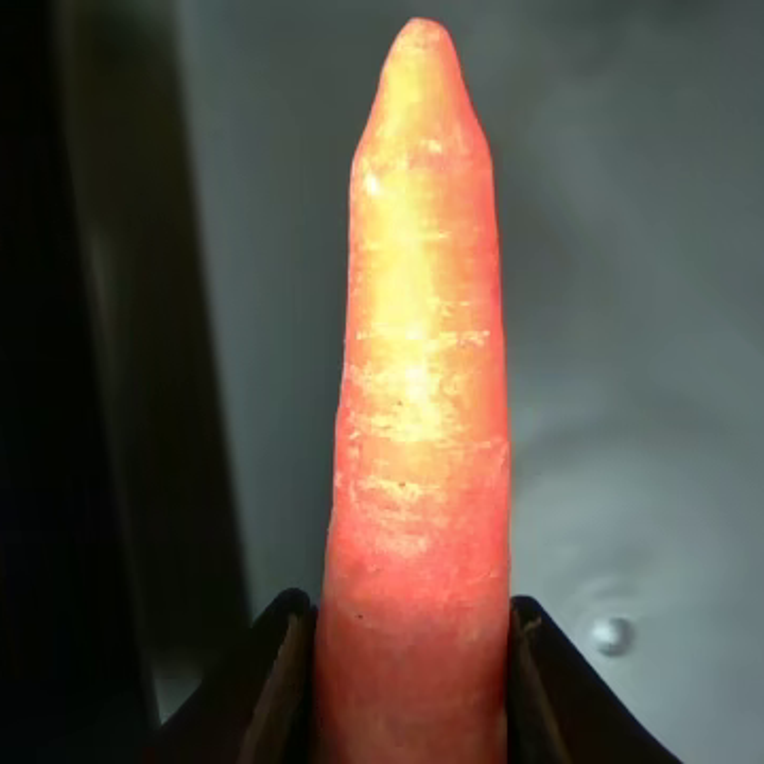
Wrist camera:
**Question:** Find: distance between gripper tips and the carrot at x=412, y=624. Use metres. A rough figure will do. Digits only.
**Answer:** 0.02

